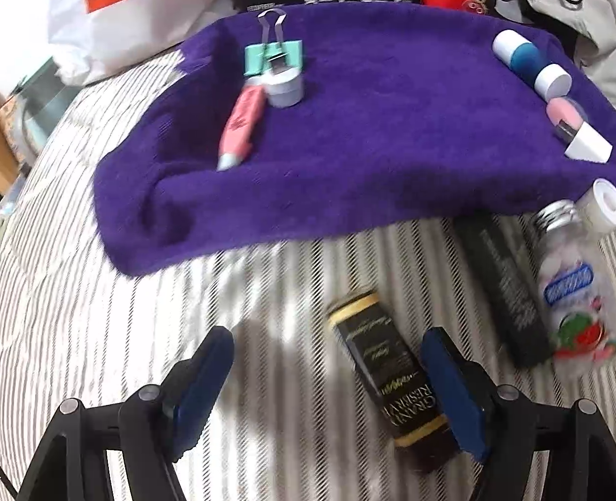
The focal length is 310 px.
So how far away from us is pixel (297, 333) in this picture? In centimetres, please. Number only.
12.3
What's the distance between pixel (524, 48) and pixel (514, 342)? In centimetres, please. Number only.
24.1
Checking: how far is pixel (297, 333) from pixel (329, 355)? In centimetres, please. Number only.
1.6
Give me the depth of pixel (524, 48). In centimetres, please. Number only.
16.4
